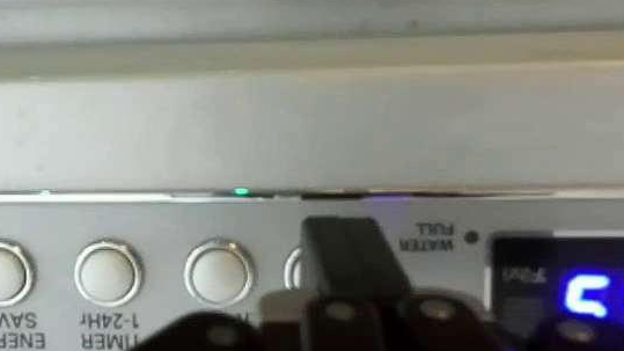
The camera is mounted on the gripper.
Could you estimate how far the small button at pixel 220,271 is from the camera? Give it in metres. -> 0.192 m
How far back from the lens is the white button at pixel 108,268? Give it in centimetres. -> 19.5 cm
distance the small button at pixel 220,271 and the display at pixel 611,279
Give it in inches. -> 3.3 in
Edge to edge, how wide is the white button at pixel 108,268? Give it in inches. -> 0.6 in
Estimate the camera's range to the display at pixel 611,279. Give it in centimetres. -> 18.3 cm
